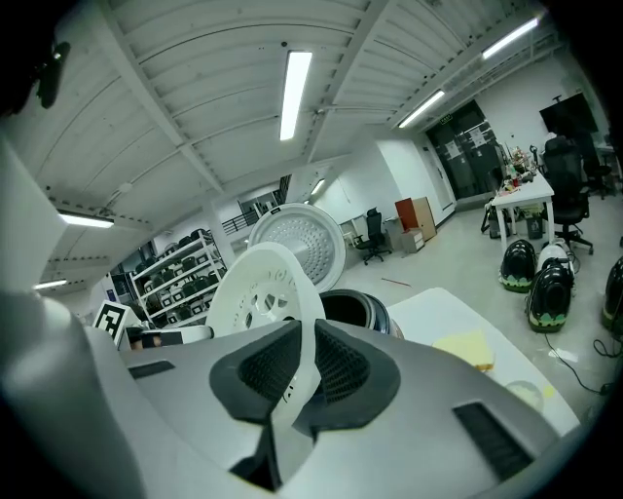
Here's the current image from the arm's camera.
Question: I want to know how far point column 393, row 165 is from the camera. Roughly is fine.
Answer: 2.6 m

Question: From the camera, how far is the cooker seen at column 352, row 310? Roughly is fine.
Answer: 0.3 m

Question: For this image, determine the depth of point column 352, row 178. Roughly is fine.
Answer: 3.7 m

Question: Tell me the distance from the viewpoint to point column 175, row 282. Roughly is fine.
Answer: 2.3 m

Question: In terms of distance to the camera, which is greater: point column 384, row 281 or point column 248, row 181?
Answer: point column 248, row 181

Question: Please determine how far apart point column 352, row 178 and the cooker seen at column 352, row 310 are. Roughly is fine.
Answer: 4.1 m

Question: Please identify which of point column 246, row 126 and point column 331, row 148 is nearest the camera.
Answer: point column 246, row 126

